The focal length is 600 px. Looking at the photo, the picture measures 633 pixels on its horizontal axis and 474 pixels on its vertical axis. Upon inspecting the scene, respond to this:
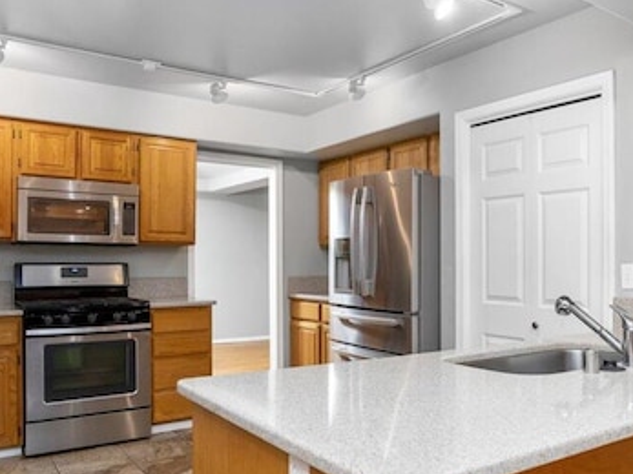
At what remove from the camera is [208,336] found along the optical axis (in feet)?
14.6

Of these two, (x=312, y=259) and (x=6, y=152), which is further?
(x=312, y=259)

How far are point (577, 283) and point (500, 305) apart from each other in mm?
515

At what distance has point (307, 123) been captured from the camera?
5143 millimetres

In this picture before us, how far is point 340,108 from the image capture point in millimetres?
4709

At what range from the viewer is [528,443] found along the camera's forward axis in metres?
0.98

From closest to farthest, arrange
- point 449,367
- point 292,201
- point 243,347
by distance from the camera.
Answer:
point 449,367
point 292,201
point 243,347

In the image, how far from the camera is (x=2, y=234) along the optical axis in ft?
13.2

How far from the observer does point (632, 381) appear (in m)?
1.47

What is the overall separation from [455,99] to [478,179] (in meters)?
0.53

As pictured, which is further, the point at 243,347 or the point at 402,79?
the point at 243,347

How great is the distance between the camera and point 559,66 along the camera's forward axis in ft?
9.63

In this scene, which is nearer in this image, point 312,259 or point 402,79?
point 402,79

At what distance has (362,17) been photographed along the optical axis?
10.1ft

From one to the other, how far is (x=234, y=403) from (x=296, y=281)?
4063 mm

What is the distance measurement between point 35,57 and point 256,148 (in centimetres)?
172

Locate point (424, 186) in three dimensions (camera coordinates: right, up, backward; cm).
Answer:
(66, 30, -362)

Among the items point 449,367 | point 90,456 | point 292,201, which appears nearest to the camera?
point 449,367

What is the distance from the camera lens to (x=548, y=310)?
9.81ft

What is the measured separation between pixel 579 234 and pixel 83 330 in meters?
3.06

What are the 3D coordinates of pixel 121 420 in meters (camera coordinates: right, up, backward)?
(-1.29, -1.23, -4.05)

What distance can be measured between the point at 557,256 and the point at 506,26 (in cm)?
122

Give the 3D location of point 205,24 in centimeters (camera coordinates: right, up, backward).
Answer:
(-57, 110, -324)
